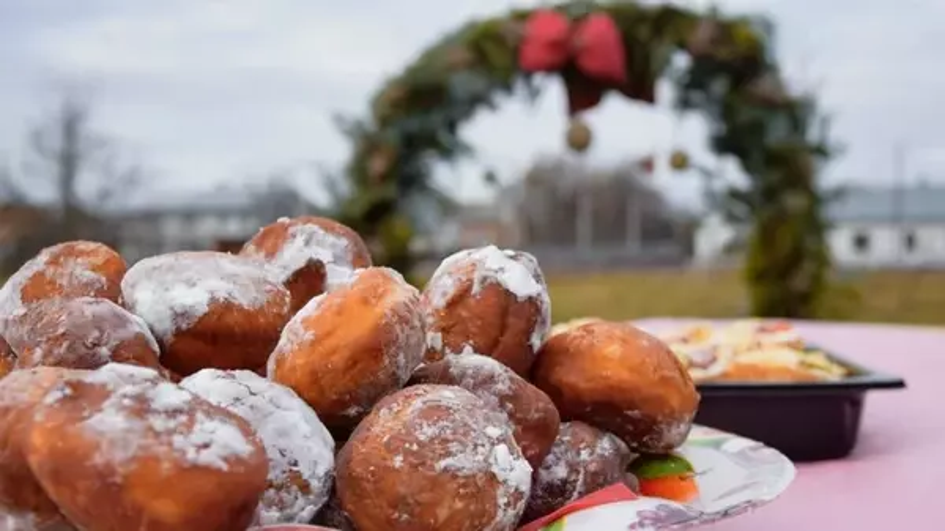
Determine the distance from the black plastic tray at <796, 412> to the donut with sugar dusting at <208, 309>.
1: 210 mm
2: 446 mm
3: 99 mm
4: 948 mm
2
Confirm or deny: the donut with sugar dusting at <208, 309> is wider than 30 mm.
1: Yes
2: No
1
depth of the black plastic tray
1: 1091 mm
2: 672 mm
3: 2873 mm
4: 1770 mm
1
How far back from the lens is the golden brown donut at <619, 385>?
1: 861 mm
2: 519 mm
1
What's the camera depth reading for the donut with sugar dusting at <208, 309>?
1: 386 mm
2: 802 mm
2
